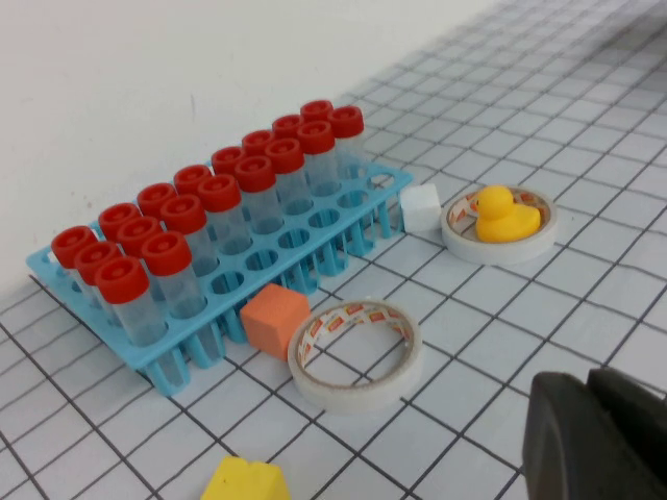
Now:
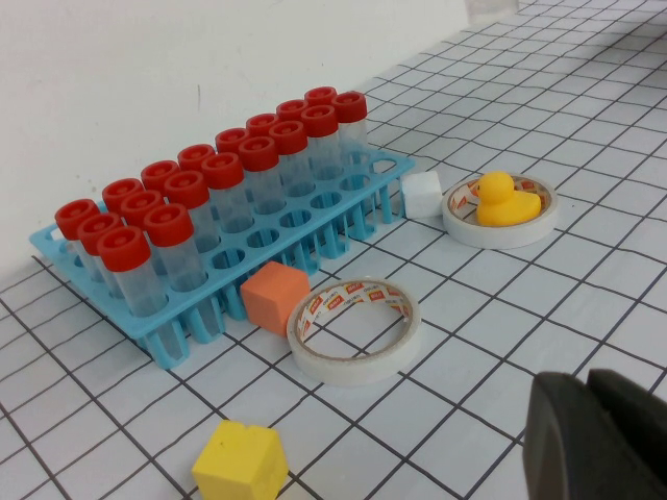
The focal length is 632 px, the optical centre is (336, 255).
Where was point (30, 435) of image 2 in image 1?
[33, 468]
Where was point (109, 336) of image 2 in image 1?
[110, 361]
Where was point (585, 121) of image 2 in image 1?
[583, 127]
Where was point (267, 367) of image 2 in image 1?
[268, 393]
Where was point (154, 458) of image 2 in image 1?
[157, 492]
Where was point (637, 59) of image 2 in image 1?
[634, 60]
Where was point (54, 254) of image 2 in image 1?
[51, 278]
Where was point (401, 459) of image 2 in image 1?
[405, 492]
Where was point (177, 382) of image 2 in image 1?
[179, 410]
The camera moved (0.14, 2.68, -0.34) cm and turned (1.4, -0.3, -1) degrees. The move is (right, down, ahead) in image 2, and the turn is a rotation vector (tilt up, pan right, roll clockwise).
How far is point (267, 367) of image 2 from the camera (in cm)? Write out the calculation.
Match in image 1: (268, 393)
Lens distortion: small
Corrected for the turn = (268, 393) rotated by (-1.4, 0.3, 1) degrees = (268, 408)
Parallax in y = 408 - 367 = 41 px
Pixels from centre = 408 - 255 = 153 px
Depth = (focal length × move down - pixels from centre × move ahead) / parallax = (632 × 2.68 - 153 × (-0.34)) / 41 = (1693.76 - (-52.02)) / 41 = 1745.78 / 41 = 42.6 cm
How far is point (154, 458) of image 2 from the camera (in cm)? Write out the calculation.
Match in image 1: (157, 492)
Lens distortion: small
Corrected for the turn = (157, 492) rotated by (-1.4, 0.3, 1) degrees = (155, 506)
Parallax in y = 506 - 458 = 48 px
Pixels from centre = 506 - 255 = 251 px
Depth = (focal length × move down - pixels from centre × move ahead) / parallax = (632 × 2.68 - 251 × (-0.34)) / 48 = (1693.76 - (-85.34)) / 48 = 1779.1 / 48 = 37.1 cm
